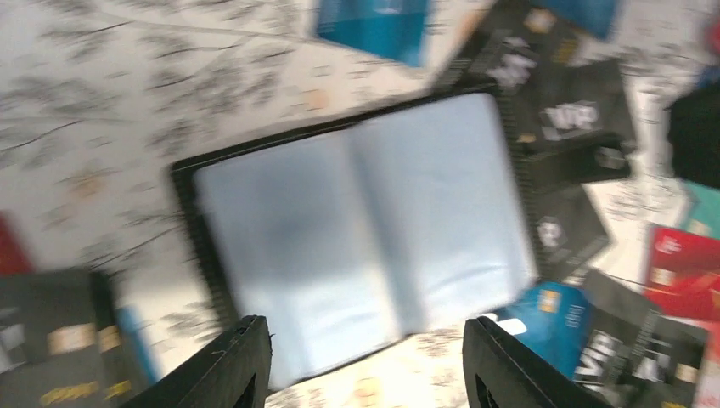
1. In the image, which direction should the propped-up red card located at column 683, row 265 be nudged to increase its distance from the blue card located at column 376, row 25, right or left?
right
2. If pixels are streamed from the bottom row upward, does the blue card located at column 376, row 25 arrive after the propped-up red card located at column 683, row 265?
yes
3. To push the propped-up red card located at column 683, row 265 away from the blue card located at column 376, row 25, should I put my hand on the left or right side of the propped-up red card located at column 683, row 265, as seen from the camera?
left
